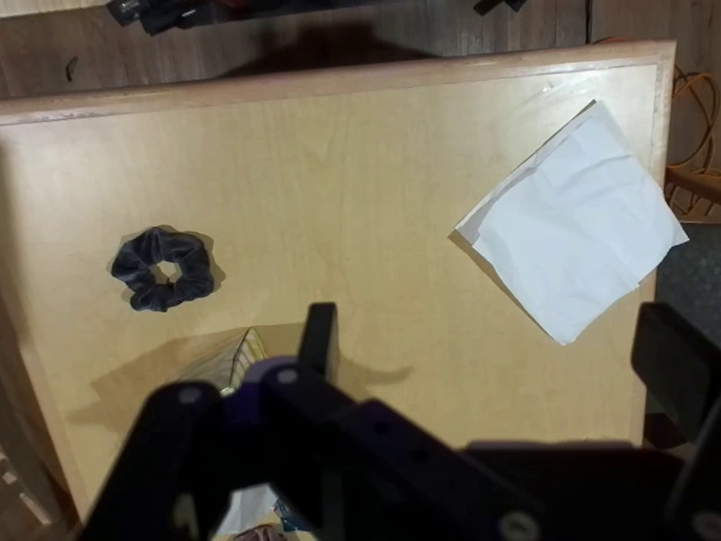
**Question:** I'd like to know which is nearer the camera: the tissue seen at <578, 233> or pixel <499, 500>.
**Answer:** pixel <499, 500>

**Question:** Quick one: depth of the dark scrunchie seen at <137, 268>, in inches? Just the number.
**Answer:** 23.6

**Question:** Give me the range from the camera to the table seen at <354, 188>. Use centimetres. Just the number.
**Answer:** 59.4

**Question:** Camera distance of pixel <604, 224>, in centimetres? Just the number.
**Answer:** 60.9

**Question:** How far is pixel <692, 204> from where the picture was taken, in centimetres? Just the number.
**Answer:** 130.0

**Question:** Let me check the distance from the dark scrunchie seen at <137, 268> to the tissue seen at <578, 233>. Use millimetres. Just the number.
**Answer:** 486

